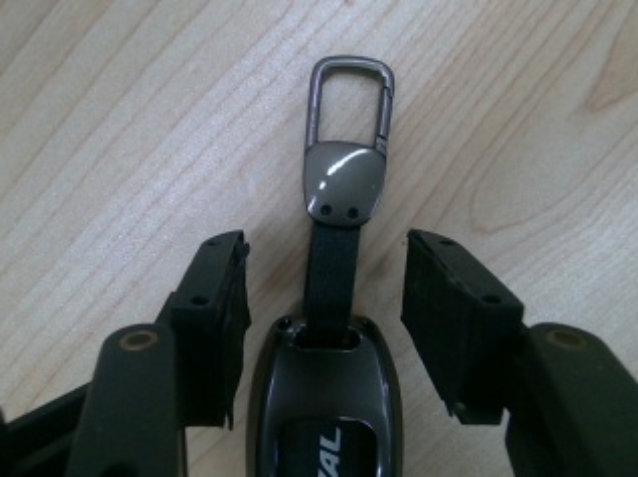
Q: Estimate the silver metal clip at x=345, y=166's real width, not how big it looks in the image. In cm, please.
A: My estimate is 2.0 centimeters.
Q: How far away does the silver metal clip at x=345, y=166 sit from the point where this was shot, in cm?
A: 10.8 centimeters from the camera.
